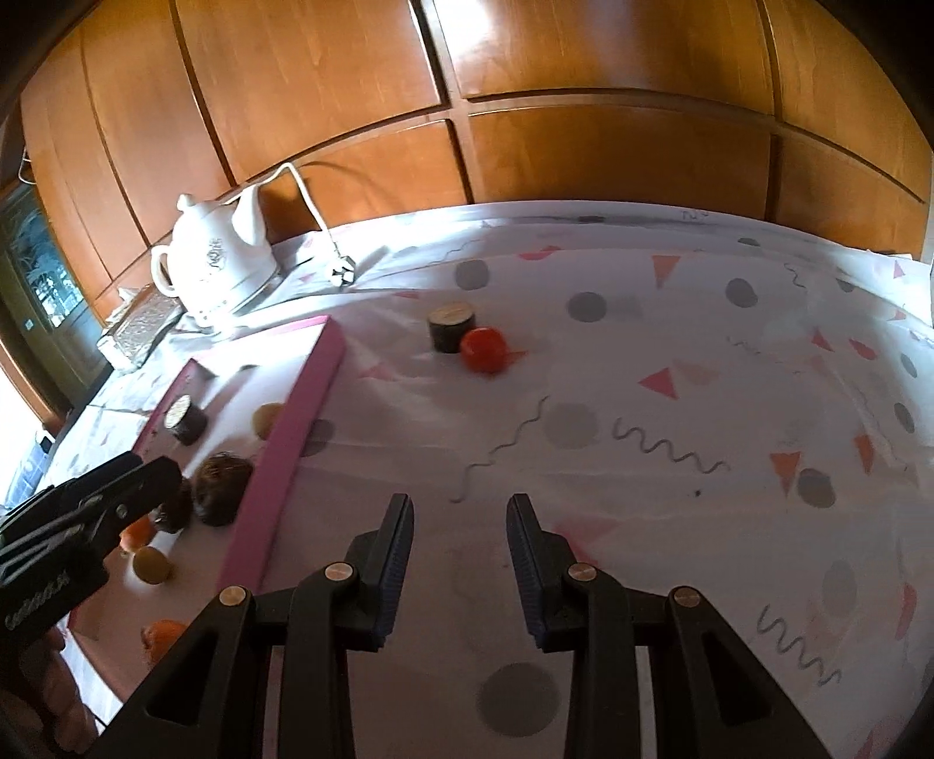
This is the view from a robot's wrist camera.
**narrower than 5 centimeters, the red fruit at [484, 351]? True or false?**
true

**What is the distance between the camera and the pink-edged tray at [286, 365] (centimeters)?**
27.5 centimeters

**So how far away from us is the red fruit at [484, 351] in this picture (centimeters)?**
21.8 centimeters

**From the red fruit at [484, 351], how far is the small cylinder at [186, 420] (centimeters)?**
24.0 centimeters

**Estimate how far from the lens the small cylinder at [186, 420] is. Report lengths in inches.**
9.0 inches

